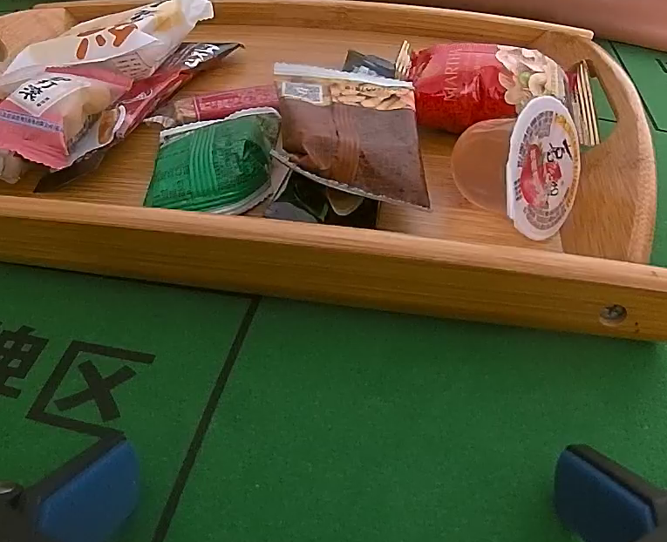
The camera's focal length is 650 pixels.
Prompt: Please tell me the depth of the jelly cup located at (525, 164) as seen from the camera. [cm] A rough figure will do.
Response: about 20 cm

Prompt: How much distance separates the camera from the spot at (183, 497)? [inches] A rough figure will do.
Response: about 6 in

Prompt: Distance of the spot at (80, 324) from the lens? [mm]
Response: about 195 mm

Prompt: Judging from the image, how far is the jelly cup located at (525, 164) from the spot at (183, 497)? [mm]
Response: about 140 mm

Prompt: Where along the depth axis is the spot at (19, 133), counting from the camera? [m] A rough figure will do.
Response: about 0.22 m

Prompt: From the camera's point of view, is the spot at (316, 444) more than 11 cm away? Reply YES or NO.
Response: YES

